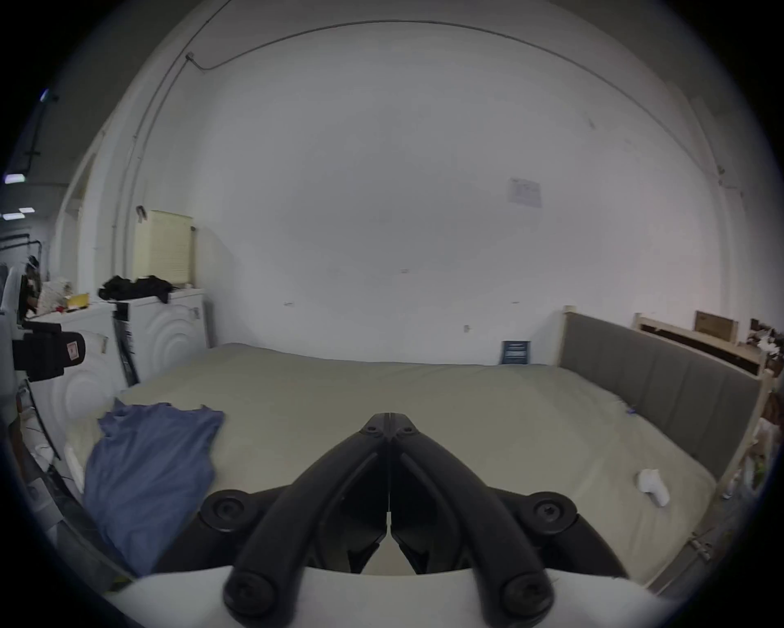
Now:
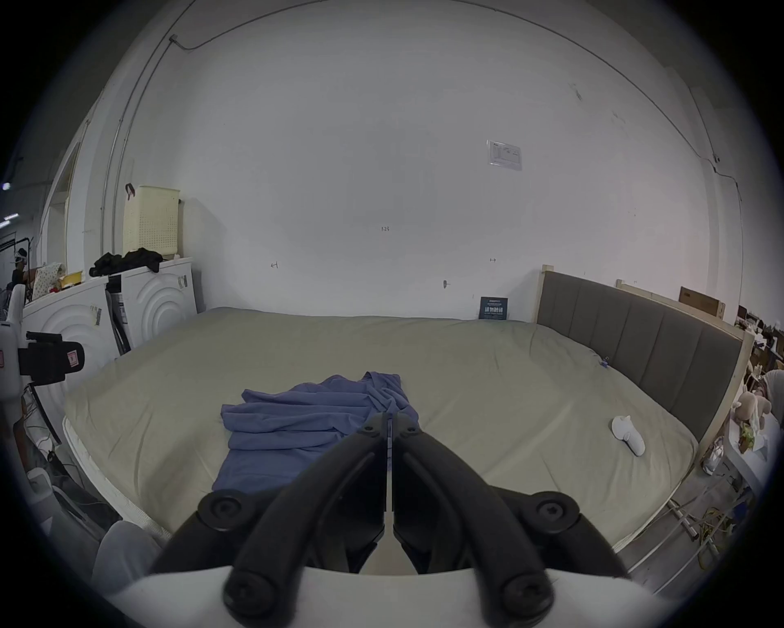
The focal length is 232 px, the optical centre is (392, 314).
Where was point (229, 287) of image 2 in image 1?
[242, 322]
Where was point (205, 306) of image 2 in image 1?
[216, 340]
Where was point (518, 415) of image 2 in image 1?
[548, 478]
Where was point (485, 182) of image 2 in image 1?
[506, 220]
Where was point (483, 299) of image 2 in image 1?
[504, 343]
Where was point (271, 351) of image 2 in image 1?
[286, 403]
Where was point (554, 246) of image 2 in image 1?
[575, 284]
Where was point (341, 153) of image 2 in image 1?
[359, 190]
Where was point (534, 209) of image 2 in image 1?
[555, 246]
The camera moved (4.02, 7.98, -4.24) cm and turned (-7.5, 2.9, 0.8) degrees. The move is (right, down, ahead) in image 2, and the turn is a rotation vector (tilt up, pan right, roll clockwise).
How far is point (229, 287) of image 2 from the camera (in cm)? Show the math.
In image 1: (242, 322)
Lens distortion: too large to triangulate
Depth by eye ~ 125.0 cm
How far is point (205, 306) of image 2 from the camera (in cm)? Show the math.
In image 1: (216, 340)
Lens distortion: too large to triangulate
Depth by eye ~ 128.5 cm
